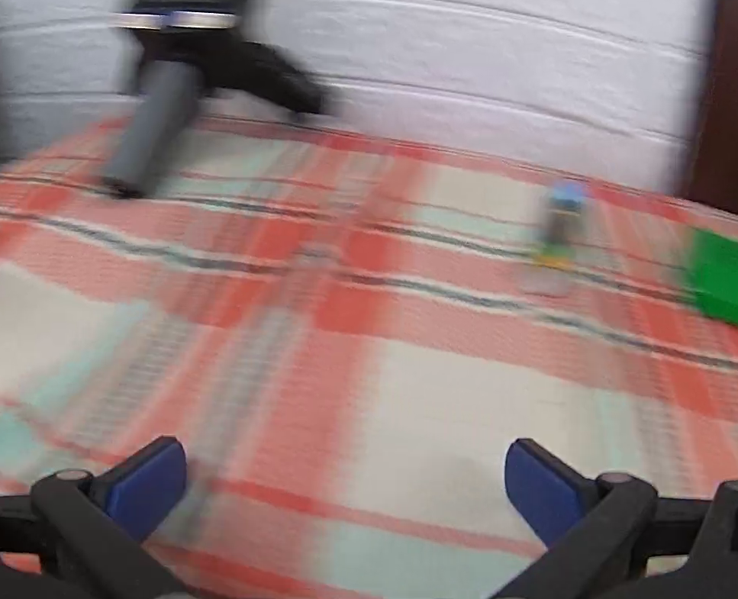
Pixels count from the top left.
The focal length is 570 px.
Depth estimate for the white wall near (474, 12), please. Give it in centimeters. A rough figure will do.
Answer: Roughly 40 cm from the viewpoint.
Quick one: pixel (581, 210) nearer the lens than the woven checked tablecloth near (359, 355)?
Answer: no
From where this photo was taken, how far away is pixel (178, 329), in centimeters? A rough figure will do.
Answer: Somewhere near 21 cm.
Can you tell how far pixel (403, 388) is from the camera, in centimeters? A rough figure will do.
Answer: I'd estimate 19 cm.
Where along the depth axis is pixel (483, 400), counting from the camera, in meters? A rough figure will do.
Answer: It's 0.19 m away.
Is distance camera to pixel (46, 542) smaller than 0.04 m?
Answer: no
